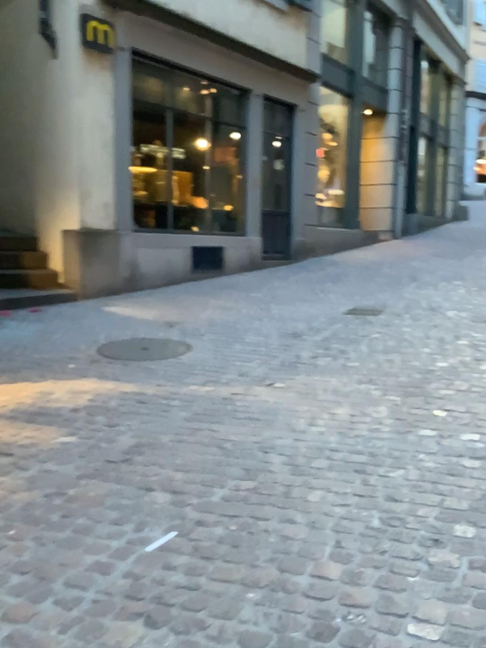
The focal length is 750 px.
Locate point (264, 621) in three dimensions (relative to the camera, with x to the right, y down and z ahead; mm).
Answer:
(59, 817, 2052)

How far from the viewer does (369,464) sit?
315 cm

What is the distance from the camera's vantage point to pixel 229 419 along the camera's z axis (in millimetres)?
3867

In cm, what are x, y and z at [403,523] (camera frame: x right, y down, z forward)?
(56, 70, 260)

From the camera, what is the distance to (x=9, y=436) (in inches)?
145

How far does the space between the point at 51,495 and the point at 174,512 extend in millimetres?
541

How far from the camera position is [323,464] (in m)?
3.18

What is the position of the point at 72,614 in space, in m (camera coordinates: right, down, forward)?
(-0.48, 0.82, 2.12)

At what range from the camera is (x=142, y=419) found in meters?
3.93

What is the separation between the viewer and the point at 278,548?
2.47 metres

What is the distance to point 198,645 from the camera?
195 cm

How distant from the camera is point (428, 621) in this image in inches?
79.2

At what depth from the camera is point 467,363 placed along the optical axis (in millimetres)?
4684
